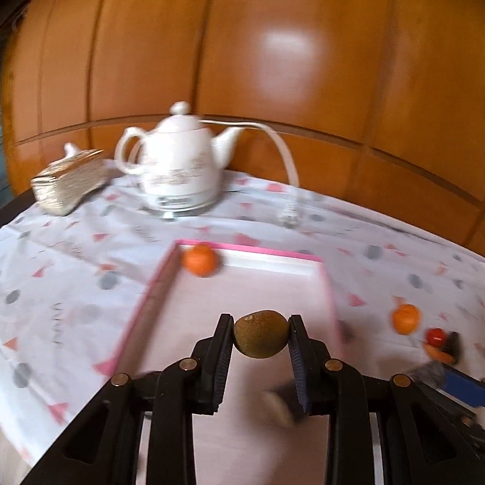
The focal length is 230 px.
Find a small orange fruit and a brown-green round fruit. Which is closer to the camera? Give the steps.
Small orange fruit: at (201, 259), depth ≈ 25.2 cm
Brown-green round fruit: at (260, 332), depth ≈ 10.5 cm
Comparison: 10.5 < 25.2
Answer: brown-green round fruit
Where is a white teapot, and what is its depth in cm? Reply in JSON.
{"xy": [181, 164], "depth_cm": 32.2}
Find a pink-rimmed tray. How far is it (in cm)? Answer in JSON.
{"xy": [250, 254], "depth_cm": 28.6}
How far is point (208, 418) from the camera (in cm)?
14.7
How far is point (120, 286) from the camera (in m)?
0.239
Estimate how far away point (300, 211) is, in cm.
44.5
